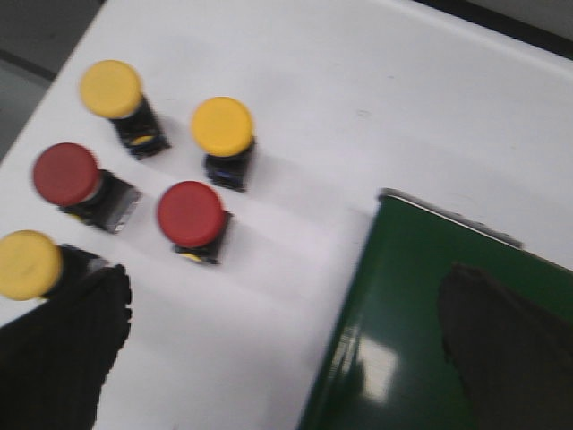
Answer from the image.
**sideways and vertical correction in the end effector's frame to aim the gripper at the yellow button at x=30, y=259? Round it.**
0.14 metres left, 0.04 metres down.

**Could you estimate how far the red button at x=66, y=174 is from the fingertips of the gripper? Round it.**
0.19 metres.

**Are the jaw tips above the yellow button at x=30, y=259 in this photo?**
No.

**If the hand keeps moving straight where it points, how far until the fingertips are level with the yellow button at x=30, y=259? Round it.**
0.12 metres.

